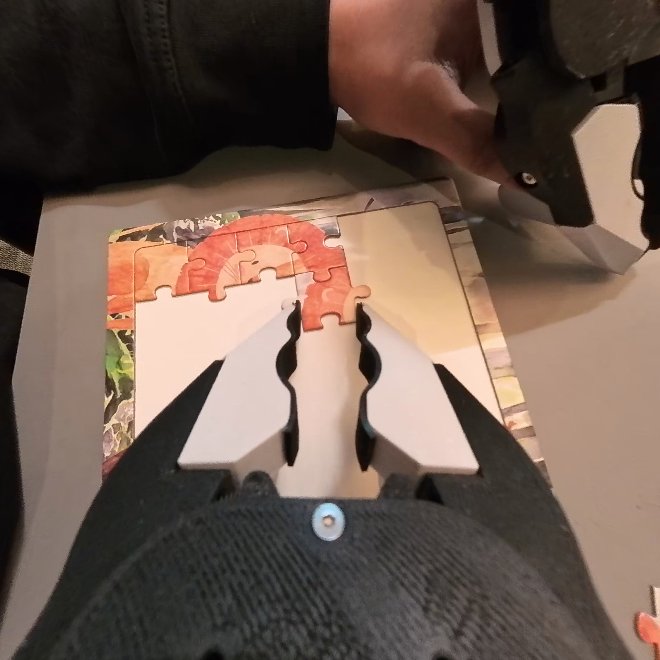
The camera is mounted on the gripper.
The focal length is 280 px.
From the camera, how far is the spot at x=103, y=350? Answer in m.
Roughly 0.156 m.

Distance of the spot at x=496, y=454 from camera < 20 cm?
yes

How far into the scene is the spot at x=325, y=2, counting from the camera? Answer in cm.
Looks like 12.4 cm.

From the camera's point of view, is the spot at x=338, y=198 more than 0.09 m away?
yes

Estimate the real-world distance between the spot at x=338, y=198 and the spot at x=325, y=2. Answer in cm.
It's about 8.2 cm.

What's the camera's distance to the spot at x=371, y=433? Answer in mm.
About 70 mm from the camera.

